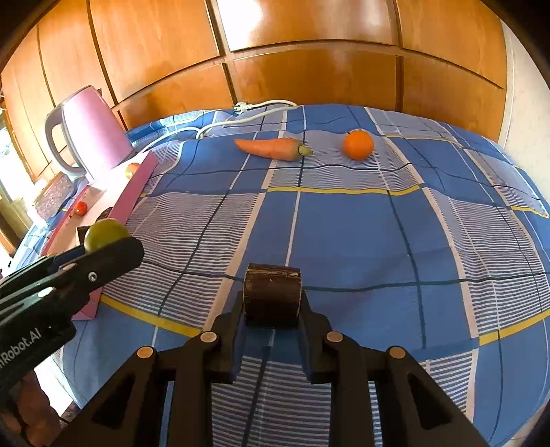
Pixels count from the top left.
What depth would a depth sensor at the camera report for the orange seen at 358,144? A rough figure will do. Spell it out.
two hundred sixteen millimetres
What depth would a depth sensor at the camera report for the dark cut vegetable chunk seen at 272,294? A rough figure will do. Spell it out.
ninety-nine millimetres
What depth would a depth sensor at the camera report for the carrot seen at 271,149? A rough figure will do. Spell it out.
two hundred fifty-two millimetres
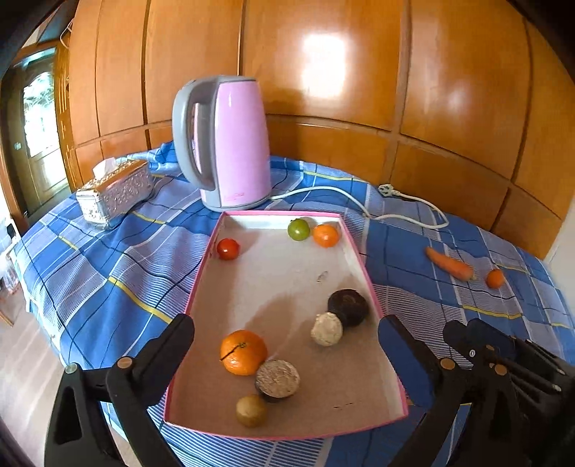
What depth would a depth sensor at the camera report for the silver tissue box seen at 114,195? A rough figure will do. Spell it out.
three hundred forty-three millimetres
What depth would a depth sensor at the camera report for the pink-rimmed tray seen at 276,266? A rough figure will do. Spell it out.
two hundred eighty-nine millimetres
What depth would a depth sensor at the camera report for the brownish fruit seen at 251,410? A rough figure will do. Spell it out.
one hundred thirty-two millimetres
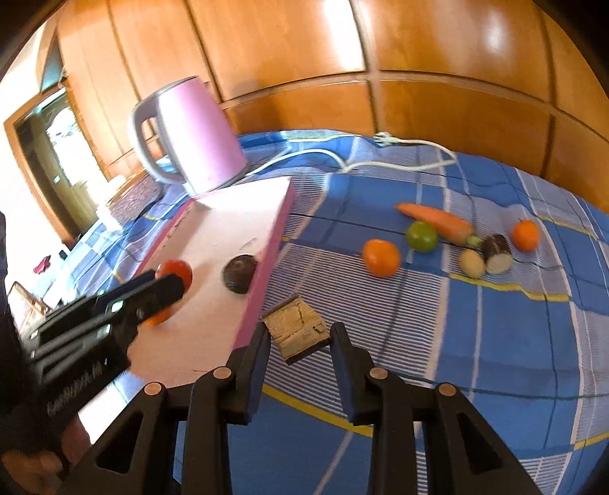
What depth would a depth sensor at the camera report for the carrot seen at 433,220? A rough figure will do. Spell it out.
two hundred twenty-nine millimetres
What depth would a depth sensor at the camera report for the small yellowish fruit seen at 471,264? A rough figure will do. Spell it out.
one hundred eighty millimetres
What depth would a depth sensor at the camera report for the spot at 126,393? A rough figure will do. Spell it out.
one hundred seventy-five millimetres
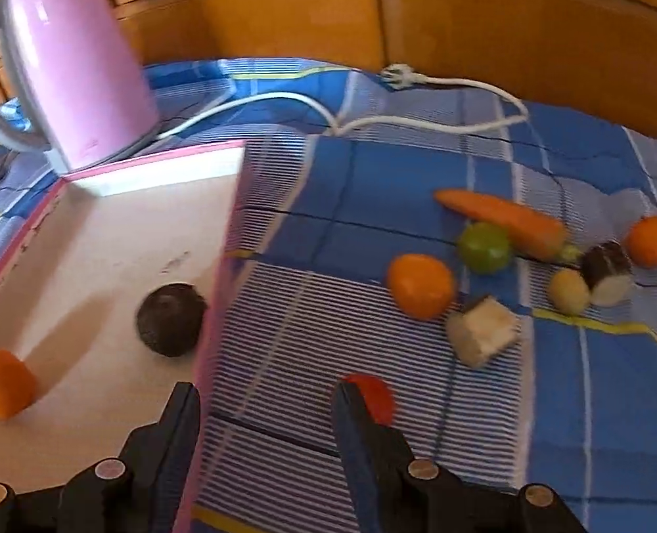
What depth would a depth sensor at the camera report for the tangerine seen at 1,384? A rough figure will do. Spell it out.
one hundred fifty-seven millimetres
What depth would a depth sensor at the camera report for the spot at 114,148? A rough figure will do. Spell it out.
three hundred sixty-five millimetres
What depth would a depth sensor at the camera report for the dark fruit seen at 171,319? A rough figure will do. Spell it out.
one hundred ninety-three millimetres
